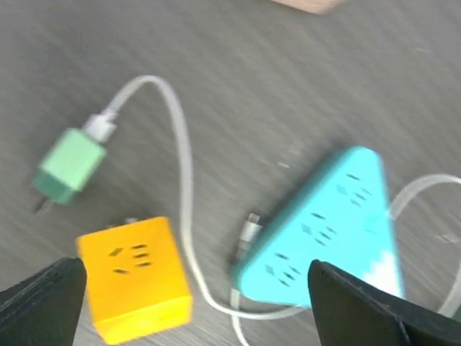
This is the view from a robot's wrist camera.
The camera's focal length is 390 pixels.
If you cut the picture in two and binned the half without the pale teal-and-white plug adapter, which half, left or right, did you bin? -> right
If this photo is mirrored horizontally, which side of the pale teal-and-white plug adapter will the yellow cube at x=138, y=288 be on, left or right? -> left
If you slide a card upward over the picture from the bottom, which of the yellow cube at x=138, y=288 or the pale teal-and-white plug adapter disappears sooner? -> the yellow cube
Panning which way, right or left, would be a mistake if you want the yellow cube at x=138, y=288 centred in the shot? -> right
